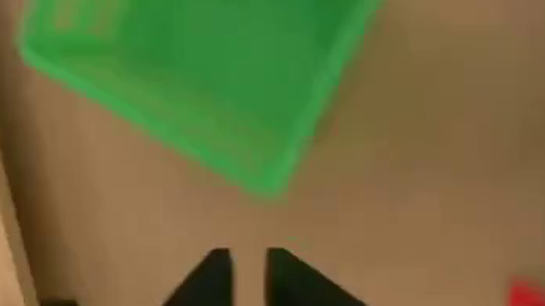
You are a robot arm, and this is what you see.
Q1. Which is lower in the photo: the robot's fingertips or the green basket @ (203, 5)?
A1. In the photo, the robot's fingertips appear lower than the green basket @ (203, 5).

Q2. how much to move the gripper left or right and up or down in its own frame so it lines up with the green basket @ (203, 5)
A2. Go 1.6 centimetres left and 5.5 centimetres up.

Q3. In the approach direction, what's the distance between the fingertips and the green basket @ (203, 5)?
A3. Roughly 17.6 centimetres.

